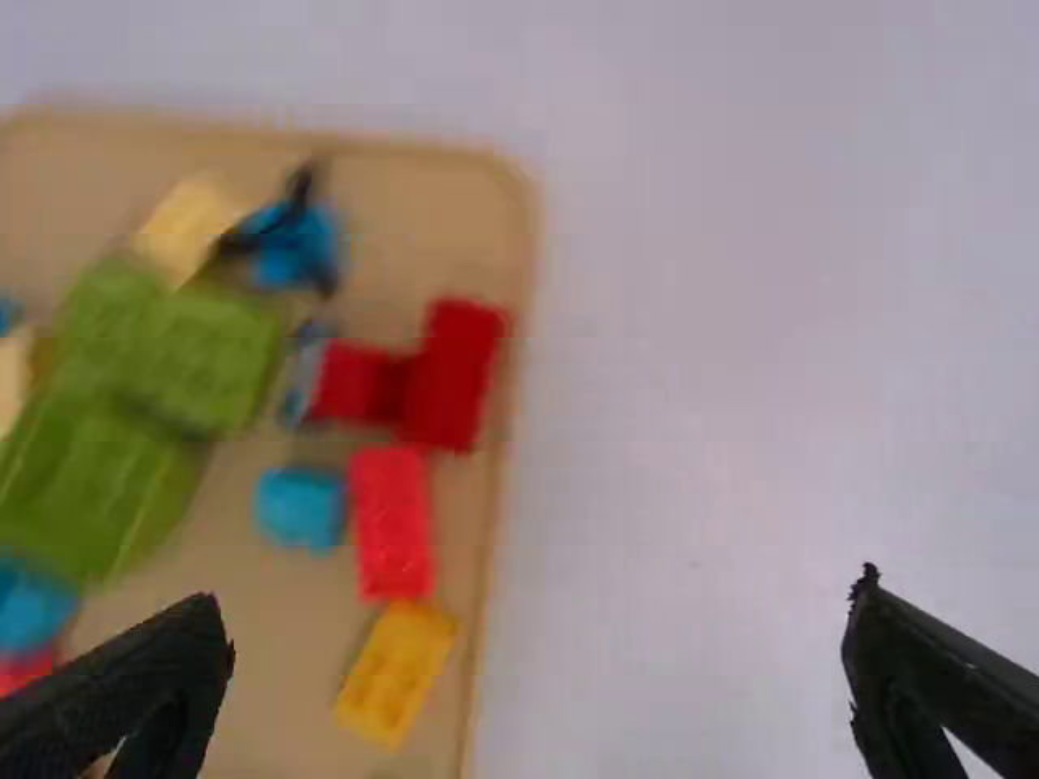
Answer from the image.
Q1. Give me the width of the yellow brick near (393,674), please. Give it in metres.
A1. about 0.033 metres

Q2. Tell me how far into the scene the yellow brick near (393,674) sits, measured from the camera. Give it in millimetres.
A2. about 262 millimetres

